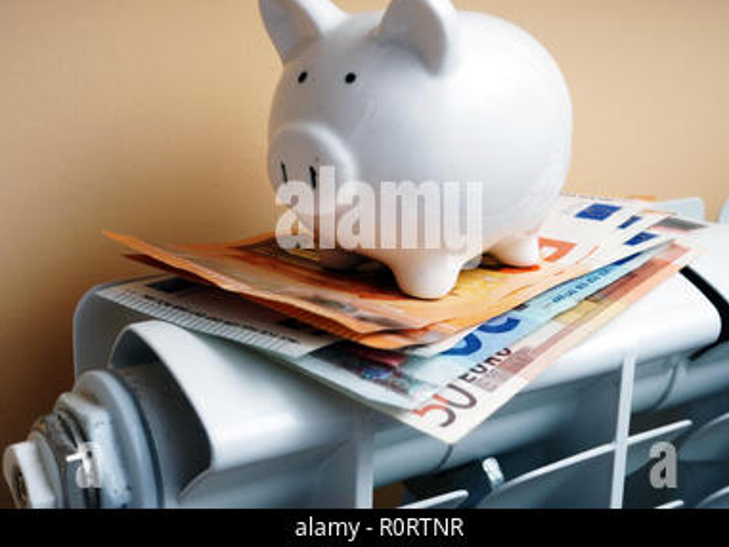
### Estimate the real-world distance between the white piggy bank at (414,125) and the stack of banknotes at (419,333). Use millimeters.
approximately 71 mm

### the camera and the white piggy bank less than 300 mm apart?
no

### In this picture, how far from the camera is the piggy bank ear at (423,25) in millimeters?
approximately 411 mm

